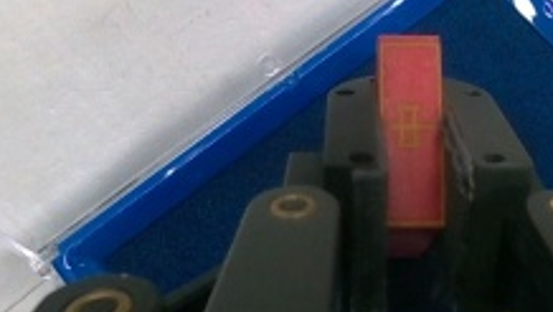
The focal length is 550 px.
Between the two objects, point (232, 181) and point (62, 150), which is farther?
point (62, 150)

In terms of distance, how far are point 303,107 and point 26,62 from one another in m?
0.079

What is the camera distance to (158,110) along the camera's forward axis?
0.153m

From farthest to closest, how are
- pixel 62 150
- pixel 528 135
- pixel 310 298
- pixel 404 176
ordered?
pixel 62 150, pixel 528 135, pixel 404 176, pixel 310 298

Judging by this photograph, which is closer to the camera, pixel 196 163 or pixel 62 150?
pixel 196 163

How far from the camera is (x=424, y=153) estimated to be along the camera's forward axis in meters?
0.100

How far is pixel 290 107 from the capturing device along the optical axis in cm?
13.3

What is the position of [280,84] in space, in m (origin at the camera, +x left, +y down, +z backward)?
(-0.001, -0.017, -0.132)

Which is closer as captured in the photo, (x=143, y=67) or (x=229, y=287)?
(x=229, y=287)

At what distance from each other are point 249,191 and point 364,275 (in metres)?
0.047

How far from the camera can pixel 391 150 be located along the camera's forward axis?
4.00 inches

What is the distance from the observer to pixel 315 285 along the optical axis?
6.5 cm

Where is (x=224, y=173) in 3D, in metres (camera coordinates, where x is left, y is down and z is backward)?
(0.011, 0.004, -0.130)

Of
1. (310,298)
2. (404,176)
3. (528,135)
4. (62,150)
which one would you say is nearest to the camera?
(310,298)

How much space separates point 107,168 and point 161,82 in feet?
0.087

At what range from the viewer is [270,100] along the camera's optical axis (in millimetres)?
131

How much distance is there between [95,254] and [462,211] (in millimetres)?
81

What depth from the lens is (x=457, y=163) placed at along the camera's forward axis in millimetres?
90

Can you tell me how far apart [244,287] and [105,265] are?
70mm

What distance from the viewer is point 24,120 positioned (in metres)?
0.156

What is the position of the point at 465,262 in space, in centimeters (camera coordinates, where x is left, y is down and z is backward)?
(-3.0, 1.7, -8.4)

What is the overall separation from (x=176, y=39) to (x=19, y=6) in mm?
45

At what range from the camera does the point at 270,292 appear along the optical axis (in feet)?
0.210
